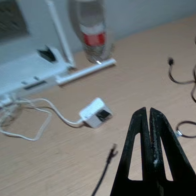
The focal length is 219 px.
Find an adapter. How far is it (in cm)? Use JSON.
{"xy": [95, 112], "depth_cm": 48.4}
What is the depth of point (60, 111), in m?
0.564
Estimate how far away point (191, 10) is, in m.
0.833
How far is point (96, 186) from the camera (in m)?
0.424
